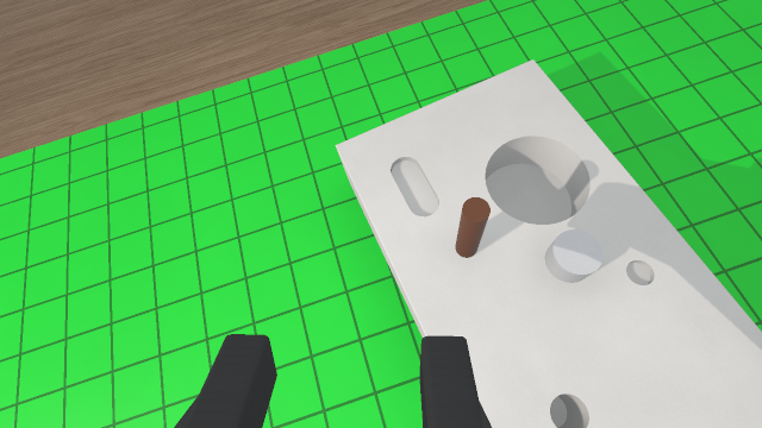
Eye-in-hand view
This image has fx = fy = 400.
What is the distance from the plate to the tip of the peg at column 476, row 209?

0.042 m

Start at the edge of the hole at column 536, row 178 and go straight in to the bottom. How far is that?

0.027 m

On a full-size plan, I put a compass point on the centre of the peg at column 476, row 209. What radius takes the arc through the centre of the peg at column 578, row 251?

0.043 m

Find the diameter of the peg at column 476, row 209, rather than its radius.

0.010 m

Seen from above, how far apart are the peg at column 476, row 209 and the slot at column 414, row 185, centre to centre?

0.039 m

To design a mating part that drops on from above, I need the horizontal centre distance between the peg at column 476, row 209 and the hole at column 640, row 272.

0.071 m

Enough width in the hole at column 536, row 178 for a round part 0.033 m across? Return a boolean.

true

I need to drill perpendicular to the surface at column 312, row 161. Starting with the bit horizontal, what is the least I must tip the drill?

90°

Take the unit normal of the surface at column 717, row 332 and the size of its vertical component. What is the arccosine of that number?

0°

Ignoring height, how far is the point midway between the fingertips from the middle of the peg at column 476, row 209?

0.064 m

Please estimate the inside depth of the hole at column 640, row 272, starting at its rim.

0.003 m

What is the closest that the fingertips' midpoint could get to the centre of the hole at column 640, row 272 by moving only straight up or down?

0.114 m

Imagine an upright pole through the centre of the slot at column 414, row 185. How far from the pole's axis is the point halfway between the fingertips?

0.085 m

